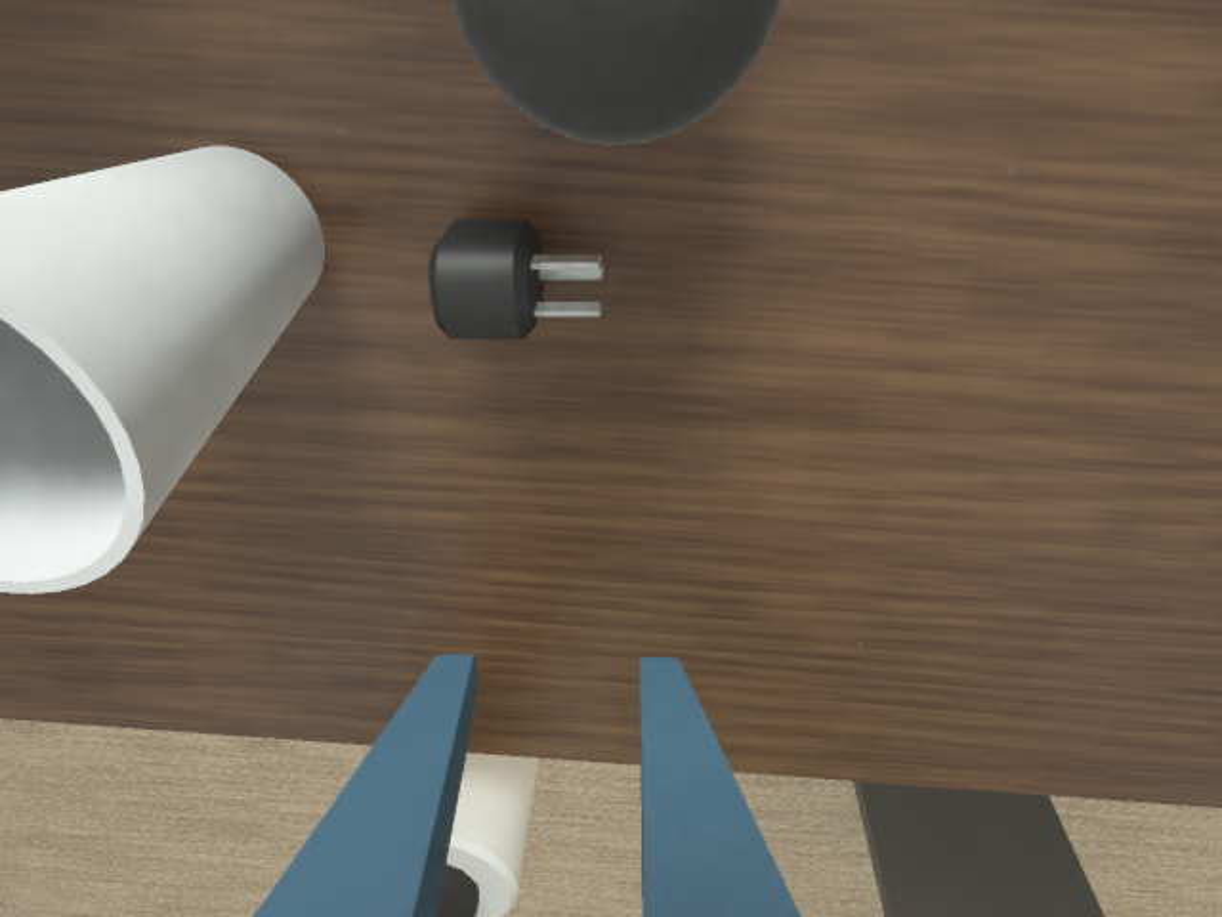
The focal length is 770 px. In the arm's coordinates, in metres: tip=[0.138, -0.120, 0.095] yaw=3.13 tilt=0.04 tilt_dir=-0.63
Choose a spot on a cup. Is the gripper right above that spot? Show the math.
Cup: at (138, 339)
Where the gripper would land: (608, 316)
Error right in the image ≈ -0.074 m
Error up in the image ≈ 0.035 m (measured parallel to the ground, though from here the point appears below the landing spot)
Image right, in the arm's axes = (cos(yaw), sin(yaw)) = (cos(3.13), sin(3.13)) = (-1.000, 0.012)
Image up, in the arm's axes = (-sin(yaw), cos(yaw)) = (-0.012, -1.000)
Move = error right · image right + error up · image up = -0.074 · (-1.000, 0.012) + 0.035 · (-0.012, -1.000) = (0.074, -0.036) m
New position = tip + move = (0.138, -0.120) + (0.074, -0.036) = (0.212, -0.156) m
Length of the move = √(0.074² + (-0.036)²) = 0.082 m
Lined up (within 0.02 m)? 0.082 ≥ 0.02, so no
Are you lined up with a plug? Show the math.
Plug: at (501, 279)
Where the gripper would land: (608, 316)
Error right in the image ≈ -0.024 m
Error up in the image ≈ 0.024 m
Image right, in the arm's axes = (cos(yaw), sin(yaw)) = (cos(3.13), sin(3.13)) = (-1.000, 0.012)
Image up, in the arm's axes = (-sin(yaw), cos(yaw)) = (-0.012, -1.000)
Move = error right · image right + error up · image up = -0.024 · (-1.000, 0.012) + 0.024 · (-0.012, -1.000) = (0.024, -0.024) m
New position = tip + move = (0.138, -0.120) + (0.024, -0.024) = (0.162, -0.144) m
Length of the move = √(0.024² + (-0.024)²) = 0.034 m
Lined up (within 0.02 m)? 0.034 ≥ 0.02, so no
